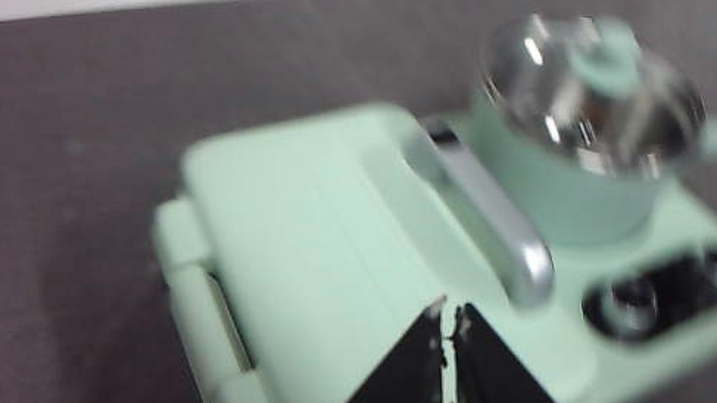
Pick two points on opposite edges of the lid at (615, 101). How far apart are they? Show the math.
Physical span ~ 15.8 cm
Edge pixels: (492, 37), (696, 143)
Apparent span = sqrt((696 - 492)**2 + (143 - 37)**2) = 230 px
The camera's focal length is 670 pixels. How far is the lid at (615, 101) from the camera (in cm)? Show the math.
Depth = focal length * physical span / apparent span = 670 * 15.8 / 230 = 46.0 cm
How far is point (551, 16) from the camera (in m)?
0.826
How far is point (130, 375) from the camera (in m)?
0.399
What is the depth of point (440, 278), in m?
0.383
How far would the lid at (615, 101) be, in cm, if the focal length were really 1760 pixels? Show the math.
Depth = focal length * physical span / apparent span = 1760 * 15.8 / 230 = 120.9 cm
